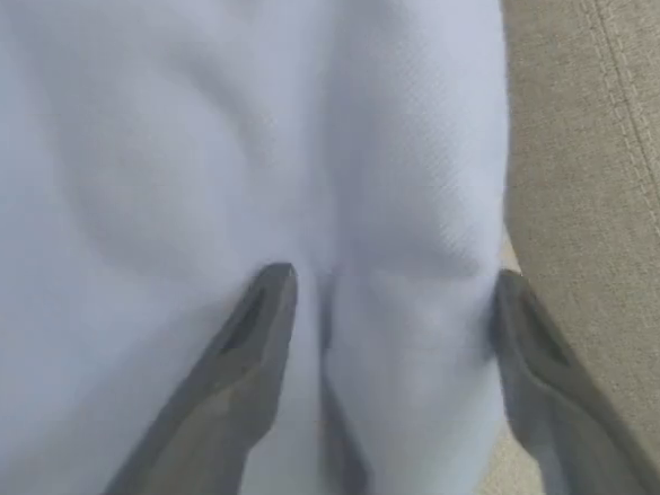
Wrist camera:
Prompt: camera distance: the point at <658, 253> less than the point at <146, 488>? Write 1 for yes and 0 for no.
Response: 0

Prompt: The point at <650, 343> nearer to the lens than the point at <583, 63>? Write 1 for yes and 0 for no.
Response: 0

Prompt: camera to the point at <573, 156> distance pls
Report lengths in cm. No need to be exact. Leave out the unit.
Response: 27

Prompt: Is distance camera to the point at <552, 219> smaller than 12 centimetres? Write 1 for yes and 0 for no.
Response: 0

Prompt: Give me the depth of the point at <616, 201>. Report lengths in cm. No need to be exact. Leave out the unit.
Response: 27

